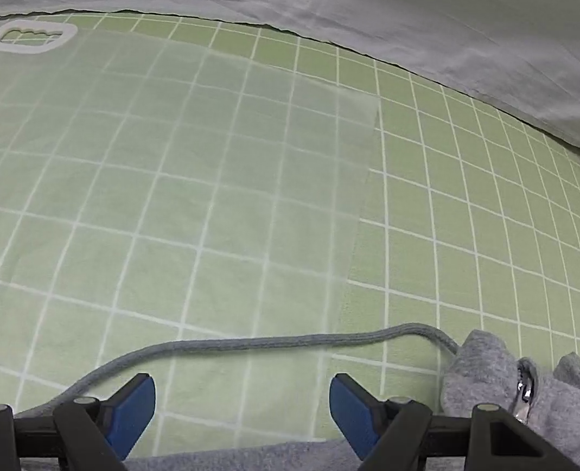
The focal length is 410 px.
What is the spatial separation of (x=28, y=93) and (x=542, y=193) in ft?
1.559

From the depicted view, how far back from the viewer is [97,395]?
0.171 metres

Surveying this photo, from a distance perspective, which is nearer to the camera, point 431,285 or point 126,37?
point 431,285

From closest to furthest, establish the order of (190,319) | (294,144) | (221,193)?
1. (190,319)
2. (221,193)
3. (294,144)

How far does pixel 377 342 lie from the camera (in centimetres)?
22.5

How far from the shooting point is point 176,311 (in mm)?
205

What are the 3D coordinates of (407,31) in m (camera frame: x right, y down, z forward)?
(0.129, -0.219, 0.378)

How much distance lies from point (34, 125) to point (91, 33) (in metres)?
0.127

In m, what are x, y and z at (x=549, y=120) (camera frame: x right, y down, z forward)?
(0.316, -0.147, 0.400)

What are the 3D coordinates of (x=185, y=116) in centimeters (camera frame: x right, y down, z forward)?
(-7.4, -8.8, 27.7)

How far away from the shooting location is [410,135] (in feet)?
1.075

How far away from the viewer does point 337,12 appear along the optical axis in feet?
1.220

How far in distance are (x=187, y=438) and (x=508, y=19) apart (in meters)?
0.469

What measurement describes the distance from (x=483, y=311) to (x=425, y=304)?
0.167ft

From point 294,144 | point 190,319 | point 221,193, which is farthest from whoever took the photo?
point 294,144

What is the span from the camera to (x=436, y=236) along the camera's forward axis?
278 millimetres

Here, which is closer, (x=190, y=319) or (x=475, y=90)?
(x=190, y=319)

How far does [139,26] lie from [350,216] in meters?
0.267

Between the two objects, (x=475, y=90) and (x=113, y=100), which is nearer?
(x=113, y=100)

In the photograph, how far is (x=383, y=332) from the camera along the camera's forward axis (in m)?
0.226

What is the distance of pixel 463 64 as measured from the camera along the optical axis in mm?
386

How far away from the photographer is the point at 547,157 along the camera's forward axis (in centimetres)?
39.0

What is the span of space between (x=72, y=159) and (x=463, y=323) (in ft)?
0.923
